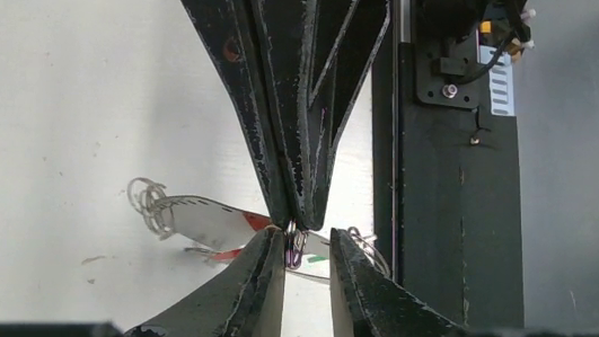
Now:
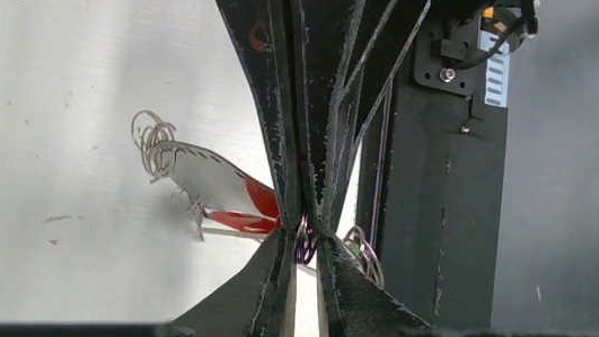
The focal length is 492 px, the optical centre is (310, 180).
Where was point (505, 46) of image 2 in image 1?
[506, 57]
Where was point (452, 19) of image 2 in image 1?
[449, 38]
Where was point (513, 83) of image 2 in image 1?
[519, 92]
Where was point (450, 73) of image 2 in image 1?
[453, 89]
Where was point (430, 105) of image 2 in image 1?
[436, 121]
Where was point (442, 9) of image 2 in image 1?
[436, 29]
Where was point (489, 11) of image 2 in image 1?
[485, 27]
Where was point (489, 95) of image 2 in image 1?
[495, 106]
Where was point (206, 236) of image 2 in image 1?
hidden
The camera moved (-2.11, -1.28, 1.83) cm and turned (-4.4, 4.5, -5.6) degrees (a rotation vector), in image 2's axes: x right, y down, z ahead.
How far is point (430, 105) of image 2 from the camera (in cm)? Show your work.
Match in image 1: (436, 121)
Lens distortion: small
With the camera's turn undone = (436, 121) rotated by (4.4, -4.5, 5.6) degrees = (404, 94)
Parallax in x = 404 − 430 = -26 px
Pixels from centre = 404 − 310 = 94 px
Depth = (focal length × move right − pixels from centre × move ahead) ÷ parallax = (492 × (-2.11) − 94 × 1.83) ÷ (-26) = (-1038.12 − 172.02) ÷ (-26) = -1210.14 ÷ (-26) = 46.5 cm
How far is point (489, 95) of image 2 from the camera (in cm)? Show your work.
Match in image 1: (495, 106)
Lens distortion: small
With the camera's turn undone = (495, 106) rotated by (4.4, -4.5, 5.6) degrees = (462, 86)
Parallax in x = 462 − 489 = -27 px
Pixels from centre = 462 − 310 = 152 px
Depth = (focal length × move right − pixels from centre × move ahead) ÷ parallax = (492 × (-2.11) − 152 × 1.83) ÷ (-27) = (-1038.12 − 278.16) ÷ (-27) = -1316.28 ÷ (-27) = 48.8 cm
